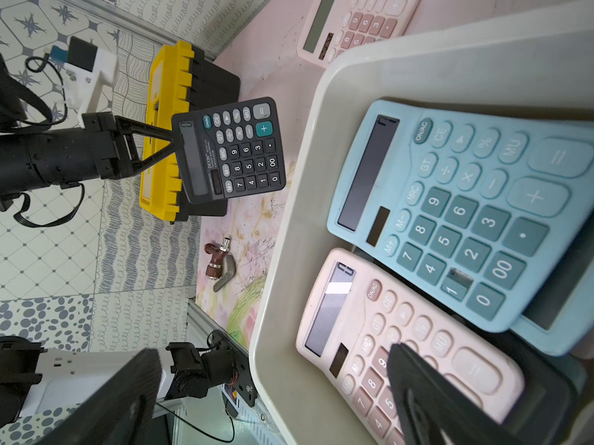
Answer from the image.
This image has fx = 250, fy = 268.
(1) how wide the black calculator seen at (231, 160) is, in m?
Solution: The black calculator seen at (231, 160): about 0.147 m.
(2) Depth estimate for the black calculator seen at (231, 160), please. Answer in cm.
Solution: It's about 35.1 cm away.
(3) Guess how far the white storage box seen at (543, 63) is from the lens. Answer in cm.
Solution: I'd estimate 11.7 cm.
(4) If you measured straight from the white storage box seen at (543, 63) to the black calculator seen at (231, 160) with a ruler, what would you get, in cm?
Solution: Somewhere around 29.8 cm.
